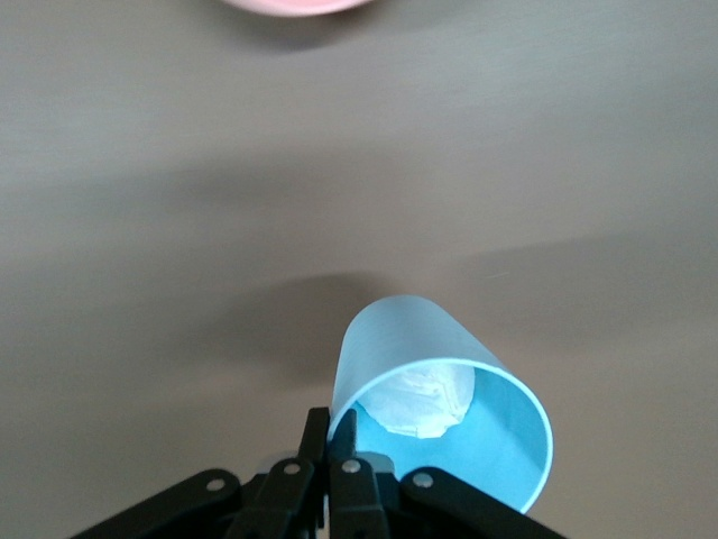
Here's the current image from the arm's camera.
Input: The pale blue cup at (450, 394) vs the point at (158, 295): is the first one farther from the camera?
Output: no
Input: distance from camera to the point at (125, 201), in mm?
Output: 259 mm
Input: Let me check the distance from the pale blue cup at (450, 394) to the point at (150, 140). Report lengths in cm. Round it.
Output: 22 cm
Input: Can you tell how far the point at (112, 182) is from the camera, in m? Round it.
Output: 0.26 m
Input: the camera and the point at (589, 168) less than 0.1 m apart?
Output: no
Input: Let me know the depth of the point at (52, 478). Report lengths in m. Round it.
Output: 0.33 m
